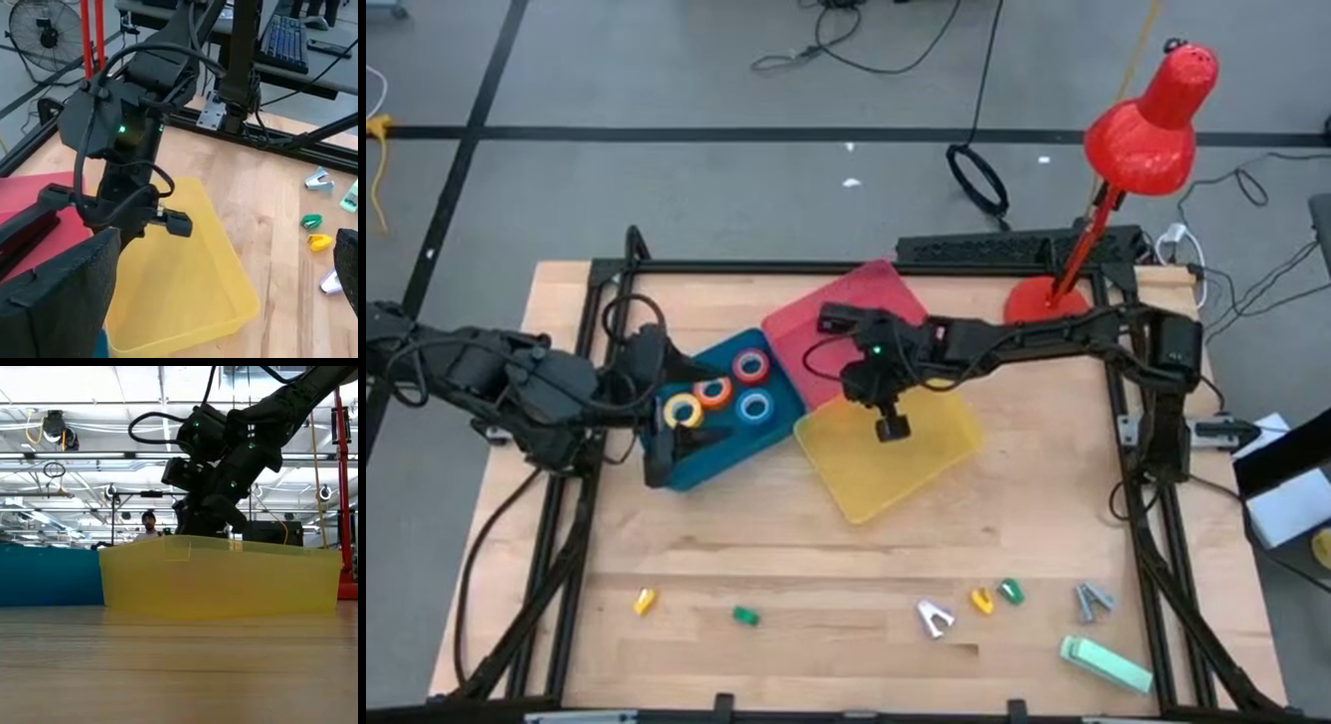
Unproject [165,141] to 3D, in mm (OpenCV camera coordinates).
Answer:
(-29, -84, 731)

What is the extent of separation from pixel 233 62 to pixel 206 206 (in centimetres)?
29.7

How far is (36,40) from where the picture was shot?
246.1cm

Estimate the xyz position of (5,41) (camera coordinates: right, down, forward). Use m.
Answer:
(-1.630, -1.299, 3.106)

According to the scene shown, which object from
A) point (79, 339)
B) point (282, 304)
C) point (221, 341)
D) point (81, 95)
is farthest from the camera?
point (282, 304)

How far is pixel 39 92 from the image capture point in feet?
8.286

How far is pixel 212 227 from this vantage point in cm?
50.3

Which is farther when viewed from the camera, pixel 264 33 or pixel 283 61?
pixel 264 33

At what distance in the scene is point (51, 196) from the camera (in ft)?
1.165

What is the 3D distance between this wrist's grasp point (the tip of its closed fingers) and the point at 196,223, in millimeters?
450

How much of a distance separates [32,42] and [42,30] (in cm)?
15.4

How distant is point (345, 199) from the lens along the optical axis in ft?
2.098

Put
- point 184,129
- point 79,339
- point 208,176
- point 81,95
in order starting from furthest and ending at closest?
point 184,129 → point 208,176 → point 81,95 → point 79,339

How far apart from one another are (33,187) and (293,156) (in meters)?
0.543

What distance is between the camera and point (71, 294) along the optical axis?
0.075m

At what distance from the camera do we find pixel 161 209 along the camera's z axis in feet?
1.306

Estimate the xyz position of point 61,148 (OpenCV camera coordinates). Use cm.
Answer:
(-24.0, -6.2, 67.1)

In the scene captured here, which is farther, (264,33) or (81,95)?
(264,33)

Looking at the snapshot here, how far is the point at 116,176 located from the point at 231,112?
0.448 meters

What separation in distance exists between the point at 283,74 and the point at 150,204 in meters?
0.765

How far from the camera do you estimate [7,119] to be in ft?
7.341

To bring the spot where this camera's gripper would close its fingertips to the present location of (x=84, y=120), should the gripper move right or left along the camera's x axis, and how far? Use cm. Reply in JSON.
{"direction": "left", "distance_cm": 10.0}

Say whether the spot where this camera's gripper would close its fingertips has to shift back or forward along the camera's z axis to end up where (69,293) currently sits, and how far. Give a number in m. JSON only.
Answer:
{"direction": "back", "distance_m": 0.034}

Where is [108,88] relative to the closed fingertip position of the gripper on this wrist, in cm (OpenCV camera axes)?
(-7.9, -10.3, 18.7)

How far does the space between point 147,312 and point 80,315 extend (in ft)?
1.268

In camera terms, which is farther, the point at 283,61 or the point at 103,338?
the point at 283,61

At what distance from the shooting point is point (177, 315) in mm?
437
